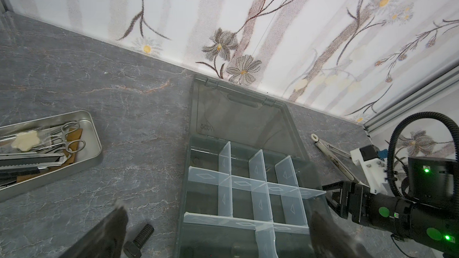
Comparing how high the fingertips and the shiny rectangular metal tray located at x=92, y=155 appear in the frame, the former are lower.
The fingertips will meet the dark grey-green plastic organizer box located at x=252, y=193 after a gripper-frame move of 7.4 cm right, 21.1 cm down and 19.9 cm forward.
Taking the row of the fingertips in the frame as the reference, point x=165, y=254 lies below it.
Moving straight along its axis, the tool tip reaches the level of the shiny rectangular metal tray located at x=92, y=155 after 18.3 cm.
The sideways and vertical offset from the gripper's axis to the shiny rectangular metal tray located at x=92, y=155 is 20.2 cm left and 10.7 cm down.
